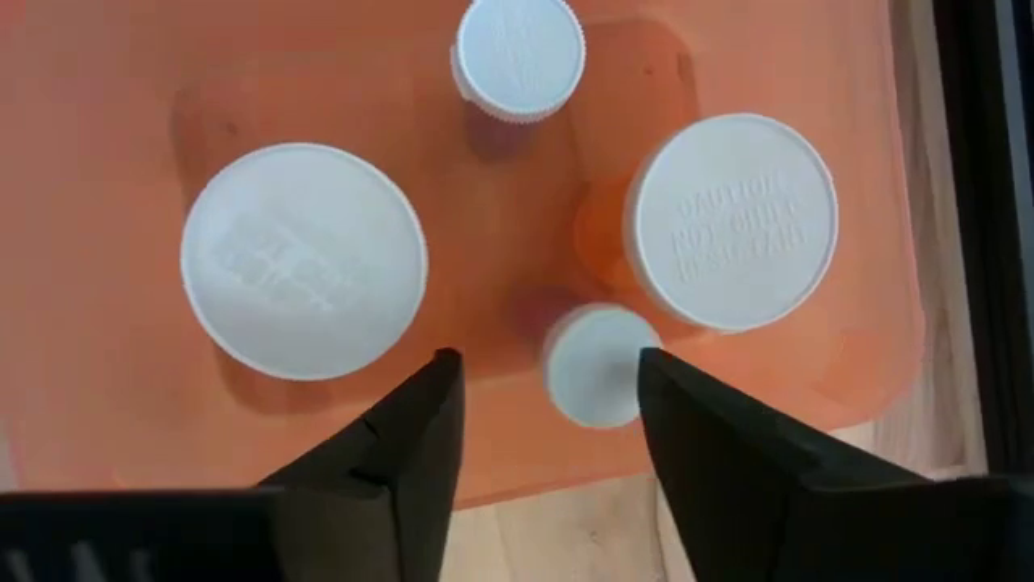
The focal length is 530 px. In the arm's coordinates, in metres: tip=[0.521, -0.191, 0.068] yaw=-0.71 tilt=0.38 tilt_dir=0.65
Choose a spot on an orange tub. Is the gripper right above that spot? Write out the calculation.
Orange tub: at (147, 97)
Spot straight below the gripper: (564, 375)
Error right in the image: about -0.114 m
Error up in the image: about 0.075 m
Image right, in the arm's axes = (cos(yaw), sin(yaw)) = (cos(-0.71), sin(-0.71)) = (0.758, -0.652)
Image up, in the arm's axes = (-sin(yaw), cos(yaw)) = (0.652, 0.758)
Move = error right * image right + error up * image up = -0.114 * (0.758, -0.652) + 0.075 * (0.652, 0.758) = (-0.038, 0.131) m
Goal = tip + move = (0.521, -0.191) + (-0.038, 0.131) = (0.483, -0.060) m
Length of the move = sqrt((-0.038)^2 + 0.131^2) = 0.136 m
Lined up (within 0.02 m)? 0.136 >= 0.02, so no
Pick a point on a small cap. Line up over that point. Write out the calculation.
Small cap: at (598, 364)
Spot straight below the gripper: (564, 375)
Error right in the image: about 0.007 m
Error up in the image: about 0.002 m
Image right, in the arm's axes = (cos(yaw), sin(yaw)) = (cos(-0.71), sin(-0.71)) = (0.758, -0.652)
Image up, in the arm's axes = (-sin(yaw), cos(yaw)) = (0.652, 0.758)
Move = error right * image right + error up * image up = 0.007 * (0.758, -0.652) + 0.002 * (0.652, 0.758) = (0.007, -0.003) m
Goal = tip + move = (0.521, -0.191) + (0.007, -0.003) = (0.528, -0.194) m
Length of the move = sqrt(0.007^2 + (-0.003)^2) = 0.008 m
Lined up before the move (within 0.02 m)? 0.008 < 0.02, so yes
